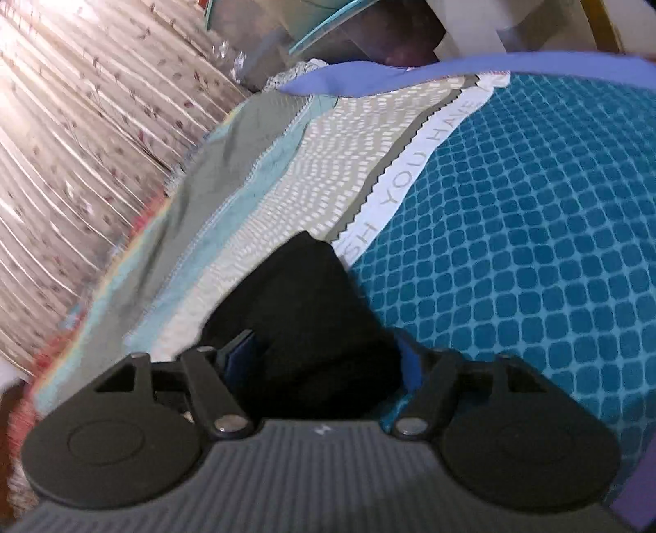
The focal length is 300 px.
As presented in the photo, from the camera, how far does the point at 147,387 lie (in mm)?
64

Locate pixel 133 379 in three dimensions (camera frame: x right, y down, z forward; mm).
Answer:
(-55, 35, 74)

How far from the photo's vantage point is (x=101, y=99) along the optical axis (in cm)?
88.7

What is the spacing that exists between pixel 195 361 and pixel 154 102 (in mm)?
1323

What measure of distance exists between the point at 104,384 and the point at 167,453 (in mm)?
37

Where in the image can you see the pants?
(303,323)

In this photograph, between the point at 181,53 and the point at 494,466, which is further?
the point at 181,53

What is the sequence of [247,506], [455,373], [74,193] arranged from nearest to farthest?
1. [247,506]
2. [455,373]
3. [74,193]

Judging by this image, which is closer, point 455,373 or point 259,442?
point 259,442

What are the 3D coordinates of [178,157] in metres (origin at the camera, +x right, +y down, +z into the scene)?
(-0.584, -0.439, 1.136)

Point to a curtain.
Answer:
[82,122]

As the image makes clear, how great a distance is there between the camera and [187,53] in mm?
977

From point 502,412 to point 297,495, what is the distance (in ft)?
0.153

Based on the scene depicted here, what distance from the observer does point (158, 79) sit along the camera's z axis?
3.204ft

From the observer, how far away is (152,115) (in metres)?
1.027

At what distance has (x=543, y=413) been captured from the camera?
0.048 metres

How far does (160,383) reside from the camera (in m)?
0.076

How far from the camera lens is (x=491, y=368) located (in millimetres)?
73

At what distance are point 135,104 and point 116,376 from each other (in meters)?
1.332
